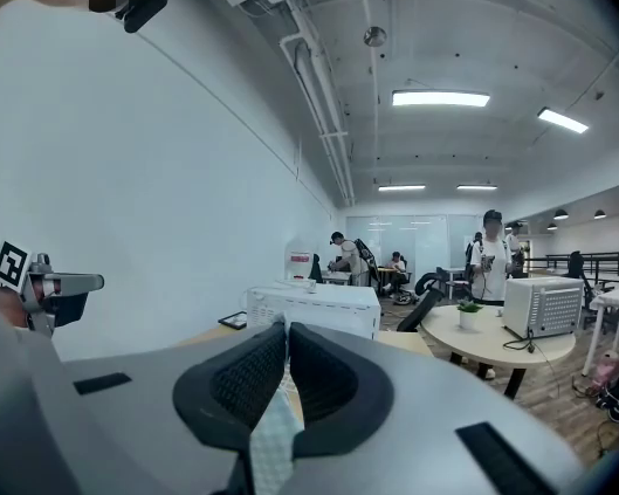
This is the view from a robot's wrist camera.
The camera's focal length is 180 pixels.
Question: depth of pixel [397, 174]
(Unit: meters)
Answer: ~4.939 m

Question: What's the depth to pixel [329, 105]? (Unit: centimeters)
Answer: ~164.9 cm

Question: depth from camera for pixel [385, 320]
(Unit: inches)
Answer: ~122.0 in

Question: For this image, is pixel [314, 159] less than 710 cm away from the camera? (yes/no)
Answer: yes

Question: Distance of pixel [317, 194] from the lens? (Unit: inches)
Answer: ~130.5 in

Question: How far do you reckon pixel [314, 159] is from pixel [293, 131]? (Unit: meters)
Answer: ~1.024 m

